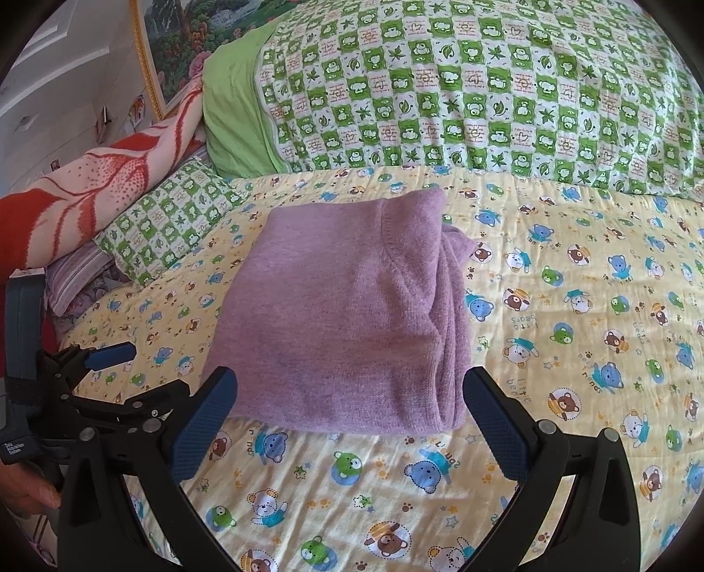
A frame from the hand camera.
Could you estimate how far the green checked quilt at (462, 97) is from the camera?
That's 12.6 in.
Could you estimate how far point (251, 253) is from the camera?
That's 11.5 in.
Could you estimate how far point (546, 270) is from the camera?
That's 10.0 in.
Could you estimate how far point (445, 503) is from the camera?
That's 5.3 in.
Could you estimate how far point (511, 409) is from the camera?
That's 2.7 in.
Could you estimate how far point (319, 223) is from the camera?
That's 13.3 in.
